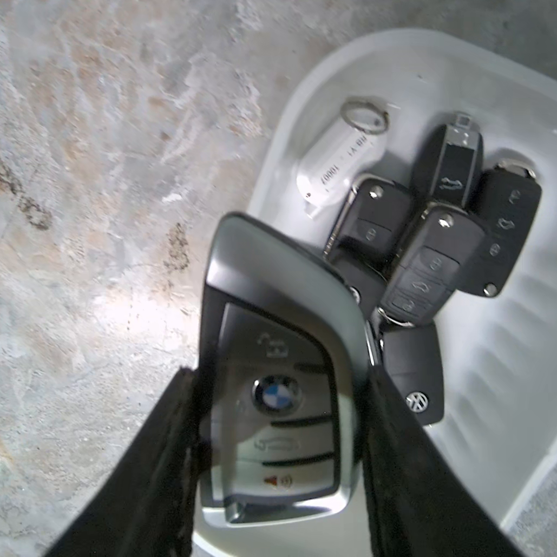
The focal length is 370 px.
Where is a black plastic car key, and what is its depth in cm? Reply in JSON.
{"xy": [445, 170], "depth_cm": 19.4}
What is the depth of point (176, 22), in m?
0.207
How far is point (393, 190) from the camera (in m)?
0.195
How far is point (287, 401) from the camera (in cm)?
8.8
